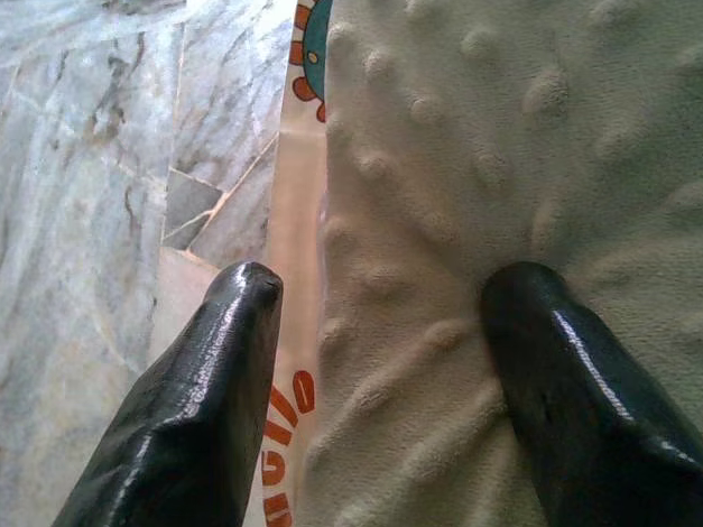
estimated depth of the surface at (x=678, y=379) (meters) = 0.082
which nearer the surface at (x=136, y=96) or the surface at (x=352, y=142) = surface at (x=352, y=142)
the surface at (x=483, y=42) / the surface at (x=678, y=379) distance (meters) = 0.077
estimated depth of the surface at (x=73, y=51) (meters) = 0.851
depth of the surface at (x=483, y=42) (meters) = 0.098
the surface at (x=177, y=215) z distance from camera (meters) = 0.637
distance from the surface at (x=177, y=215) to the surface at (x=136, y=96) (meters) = 0.270
